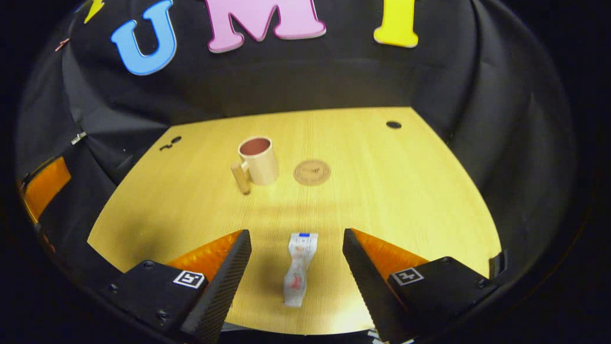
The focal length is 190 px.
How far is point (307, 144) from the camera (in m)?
0.543
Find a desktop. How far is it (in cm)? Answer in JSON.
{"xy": [410, 198], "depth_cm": 32.0}
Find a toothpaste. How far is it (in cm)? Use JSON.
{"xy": [299, 269], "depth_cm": 25.0}
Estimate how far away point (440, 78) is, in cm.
48.0
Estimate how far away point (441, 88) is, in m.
0.494
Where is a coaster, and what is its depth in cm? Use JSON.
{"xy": [311, 172], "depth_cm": 44.7}
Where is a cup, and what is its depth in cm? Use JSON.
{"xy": [259, 162], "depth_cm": 39.8}
